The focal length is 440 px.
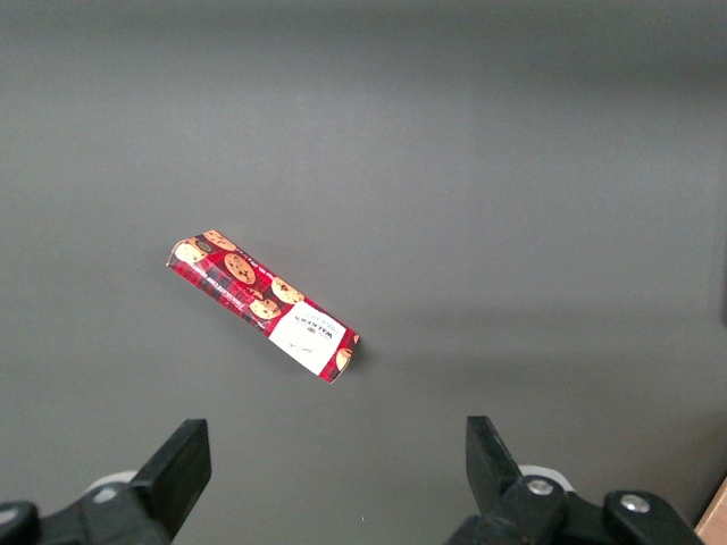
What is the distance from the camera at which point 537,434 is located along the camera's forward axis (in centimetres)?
59.6

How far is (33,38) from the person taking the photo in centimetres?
50.7

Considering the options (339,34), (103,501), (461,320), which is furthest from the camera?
(461,320)

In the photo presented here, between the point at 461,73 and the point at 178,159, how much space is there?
0.352 metres

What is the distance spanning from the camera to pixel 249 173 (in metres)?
0.533

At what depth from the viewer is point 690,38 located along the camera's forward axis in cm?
50.5

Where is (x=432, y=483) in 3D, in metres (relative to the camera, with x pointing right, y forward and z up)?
(0.091, 0.611, -0.285)

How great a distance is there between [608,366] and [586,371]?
2.9 centimetres

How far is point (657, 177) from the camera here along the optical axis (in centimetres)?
53.5

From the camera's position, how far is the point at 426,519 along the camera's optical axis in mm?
623

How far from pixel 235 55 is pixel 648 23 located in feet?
1.558

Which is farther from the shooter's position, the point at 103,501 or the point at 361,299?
the point at 361,299

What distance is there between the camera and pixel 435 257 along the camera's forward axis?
55.0cm

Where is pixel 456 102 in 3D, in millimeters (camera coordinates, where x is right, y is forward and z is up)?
(105, 518, 207)

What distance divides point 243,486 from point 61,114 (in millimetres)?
529

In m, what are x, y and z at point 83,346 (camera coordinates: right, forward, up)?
(-0.367, 0.567, -0.089)

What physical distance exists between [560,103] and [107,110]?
0.538m

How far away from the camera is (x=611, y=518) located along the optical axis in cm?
9.0

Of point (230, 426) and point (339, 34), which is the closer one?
point (339, 34)

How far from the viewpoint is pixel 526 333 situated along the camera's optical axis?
567 mm

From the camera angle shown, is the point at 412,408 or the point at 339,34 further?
the point at 412,408

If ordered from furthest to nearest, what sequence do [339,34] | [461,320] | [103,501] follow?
[461,320] → [339,34] → [103,501]

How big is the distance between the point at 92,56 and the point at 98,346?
13.92 inches
